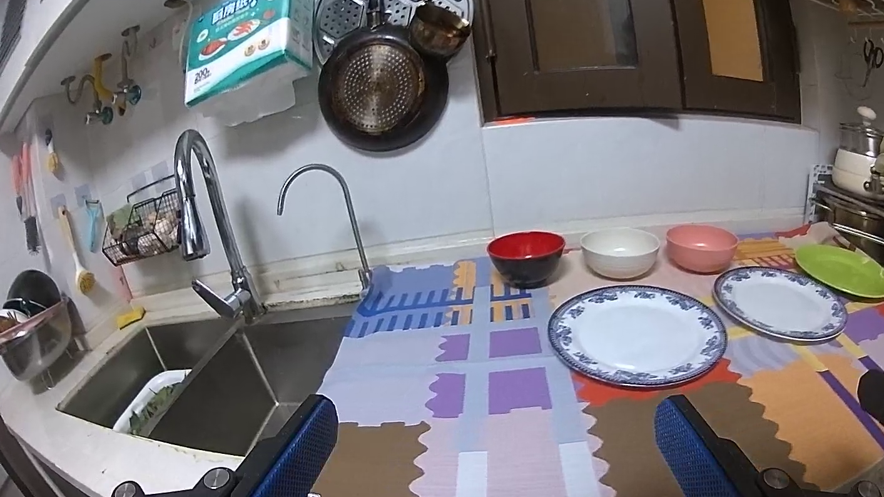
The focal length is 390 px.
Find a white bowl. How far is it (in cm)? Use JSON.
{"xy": [624, 259], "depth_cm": 52.7}
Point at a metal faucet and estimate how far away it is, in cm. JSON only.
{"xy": [241, 301], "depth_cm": 59.1}
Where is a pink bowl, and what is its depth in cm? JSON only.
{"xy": [704, 239], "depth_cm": 59.9}
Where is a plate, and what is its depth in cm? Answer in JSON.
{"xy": [630, 336], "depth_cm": 43.2}
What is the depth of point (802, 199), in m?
0.649
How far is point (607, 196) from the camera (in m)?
0.657
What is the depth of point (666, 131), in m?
0.603
